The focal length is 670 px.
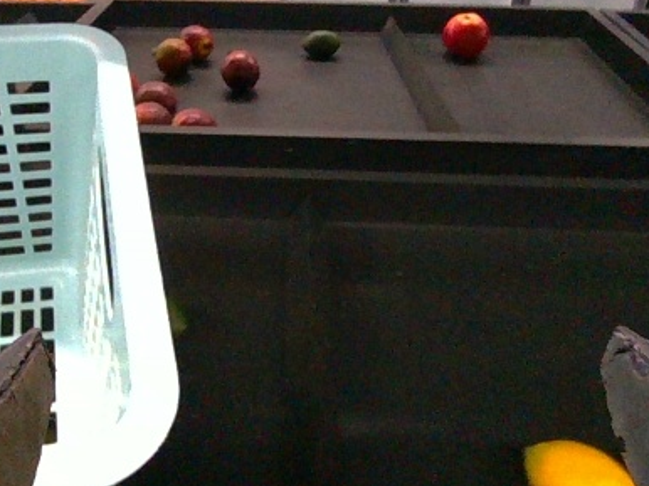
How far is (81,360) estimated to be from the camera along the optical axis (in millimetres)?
435

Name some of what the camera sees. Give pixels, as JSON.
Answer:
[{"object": "red fruit", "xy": [463, 36]}]

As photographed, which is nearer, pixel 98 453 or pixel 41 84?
pixel 98 453

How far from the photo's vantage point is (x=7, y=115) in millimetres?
390

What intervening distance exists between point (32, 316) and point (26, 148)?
4.69 inches

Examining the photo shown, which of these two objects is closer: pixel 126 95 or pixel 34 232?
pixel 126 95

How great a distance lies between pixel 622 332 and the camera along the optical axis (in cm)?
11.0

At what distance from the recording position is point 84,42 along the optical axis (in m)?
0.378

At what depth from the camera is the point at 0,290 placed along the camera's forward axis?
464 millimetres

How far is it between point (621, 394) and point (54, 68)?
1.210 feet

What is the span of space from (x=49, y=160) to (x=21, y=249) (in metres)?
0.088

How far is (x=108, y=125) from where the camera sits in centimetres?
32.9

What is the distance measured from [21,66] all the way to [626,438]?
1.238ft

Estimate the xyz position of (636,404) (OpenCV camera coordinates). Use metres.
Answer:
(0.043, 0.022, 0.098)

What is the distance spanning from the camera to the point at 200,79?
0.996 metres

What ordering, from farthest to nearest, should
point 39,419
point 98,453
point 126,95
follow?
point 126,95 > point 98,453 > point 39,419

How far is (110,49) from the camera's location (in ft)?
1.238

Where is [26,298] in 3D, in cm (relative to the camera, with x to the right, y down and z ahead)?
(-21.8, 4.1, 47.3)
